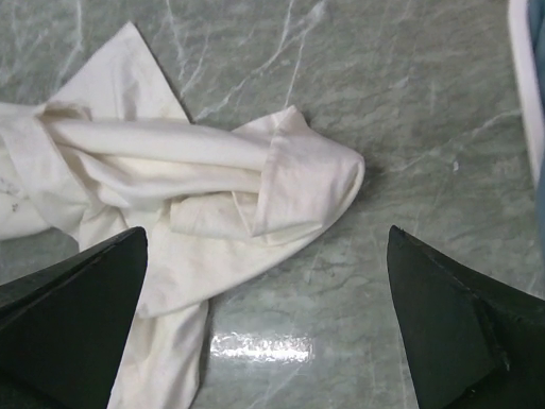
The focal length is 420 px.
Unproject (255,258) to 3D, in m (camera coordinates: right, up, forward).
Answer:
(-0.014, -0.045, 0.350)

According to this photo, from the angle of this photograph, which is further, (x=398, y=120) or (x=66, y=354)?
(x=398, y=120)

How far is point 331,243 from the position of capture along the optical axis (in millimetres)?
356

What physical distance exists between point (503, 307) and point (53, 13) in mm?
536

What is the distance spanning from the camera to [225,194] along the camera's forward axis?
0.351 metres

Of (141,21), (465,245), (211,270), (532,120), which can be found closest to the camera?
(532,120)

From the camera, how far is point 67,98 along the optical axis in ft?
1.461

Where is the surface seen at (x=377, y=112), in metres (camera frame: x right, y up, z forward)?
(0.090, 0.079, 0.352)

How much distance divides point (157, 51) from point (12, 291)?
0.377 m

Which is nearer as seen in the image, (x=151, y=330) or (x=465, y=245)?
(x=465, y=245)

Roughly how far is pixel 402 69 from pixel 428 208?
0.120 m

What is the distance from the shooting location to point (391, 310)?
0.338m

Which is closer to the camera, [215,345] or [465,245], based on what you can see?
[465,245]

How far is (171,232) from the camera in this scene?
374 mm

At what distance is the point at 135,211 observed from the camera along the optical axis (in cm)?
40.1

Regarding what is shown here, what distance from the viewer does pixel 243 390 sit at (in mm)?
369

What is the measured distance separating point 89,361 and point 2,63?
0.500m

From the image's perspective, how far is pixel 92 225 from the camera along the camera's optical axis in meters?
0.406

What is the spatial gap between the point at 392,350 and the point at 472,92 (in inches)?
8.54

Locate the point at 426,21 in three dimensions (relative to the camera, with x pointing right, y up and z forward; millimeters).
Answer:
(131, 156, 346)

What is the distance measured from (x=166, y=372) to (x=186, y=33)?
12.54 inches

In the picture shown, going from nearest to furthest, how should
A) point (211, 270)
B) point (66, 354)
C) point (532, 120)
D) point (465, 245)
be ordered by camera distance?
point (66, 354) < point (532, 120) < point (465, 245) < point (211, 270)

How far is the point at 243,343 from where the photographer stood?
372 millimetres
